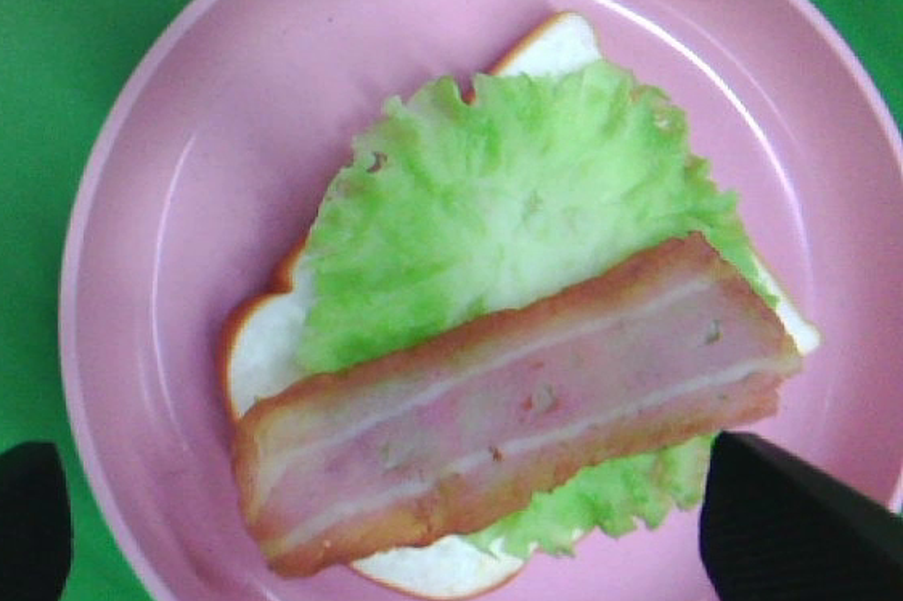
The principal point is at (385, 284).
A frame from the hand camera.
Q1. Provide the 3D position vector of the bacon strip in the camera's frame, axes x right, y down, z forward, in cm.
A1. 0.6, 3.8, 18.4

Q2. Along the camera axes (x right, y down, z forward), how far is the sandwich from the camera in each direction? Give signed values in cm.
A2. 3.0, 1.1, 18.8

